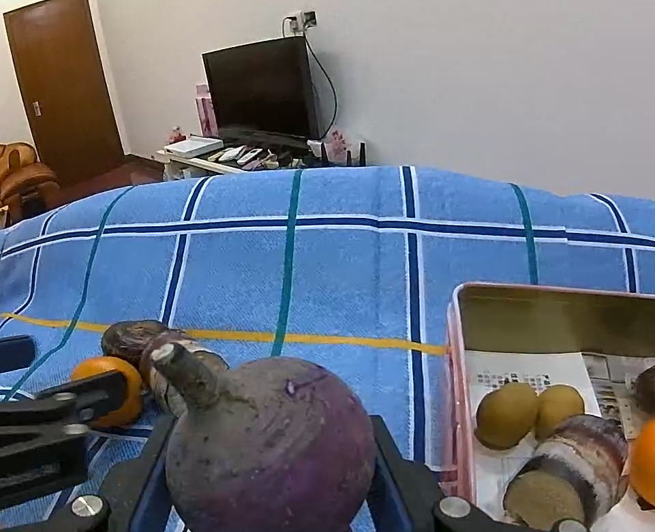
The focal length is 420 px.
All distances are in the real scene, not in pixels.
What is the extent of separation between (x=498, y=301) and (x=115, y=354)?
0.202 meters

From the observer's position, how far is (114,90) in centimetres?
369.4

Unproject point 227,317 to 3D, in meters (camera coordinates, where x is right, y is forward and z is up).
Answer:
(-0.061, 0.253, -0.032)

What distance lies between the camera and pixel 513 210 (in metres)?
0.259

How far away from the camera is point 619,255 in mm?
232

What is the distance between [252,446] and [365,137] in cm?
167.5

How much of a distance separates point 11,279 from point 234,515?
0.376 metres

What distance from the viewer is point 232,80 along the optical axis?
1892 mm

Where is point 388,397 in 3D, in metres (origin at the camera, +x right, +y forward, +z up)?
(0.031, 0.197, -0.063)

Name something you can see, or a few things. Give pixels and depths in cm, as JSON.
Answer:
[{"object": "purple turnip-like root", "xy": [270, 462], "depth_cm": 7.3}]

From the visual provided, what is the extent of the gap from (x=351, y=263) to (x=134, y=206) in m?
0.182

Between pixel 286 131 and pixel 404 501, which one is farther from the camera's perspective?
pixel 286 131

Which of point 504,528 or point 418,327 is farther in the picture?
point 418,327

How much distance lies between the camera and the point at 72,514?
58mm

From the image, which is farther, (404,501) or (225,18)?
(225,18)

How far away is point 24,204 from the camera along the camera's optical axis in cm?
254.0

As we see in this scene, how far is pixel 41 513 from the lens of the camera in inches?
5.22

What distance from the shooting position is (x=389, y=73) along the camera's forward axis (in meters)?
1.422
